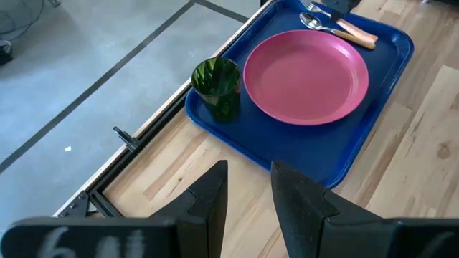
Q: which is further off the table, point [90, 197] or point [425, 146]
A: point [90, 197]
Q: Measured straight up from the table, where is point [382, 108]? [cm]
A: 1.7
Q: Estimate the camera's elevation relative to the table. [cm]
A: 43.0
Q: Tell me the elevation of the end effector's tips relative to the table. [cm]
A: 32.4
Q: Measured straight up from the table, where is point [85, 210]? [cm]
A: 2.4
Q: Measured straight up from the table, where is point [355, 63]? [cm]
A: 3.2
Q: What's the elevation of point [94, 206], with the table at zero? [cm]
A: 1.9
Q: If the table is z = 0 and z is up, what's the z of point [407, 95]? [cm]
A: 0.0
